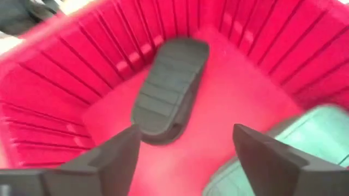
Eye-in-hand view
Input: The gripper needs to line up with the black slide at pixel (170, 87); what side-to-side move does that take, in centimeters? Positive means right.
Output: -1.8
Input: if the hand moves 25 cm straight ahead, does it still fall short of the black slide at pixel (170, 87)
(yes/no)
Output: no
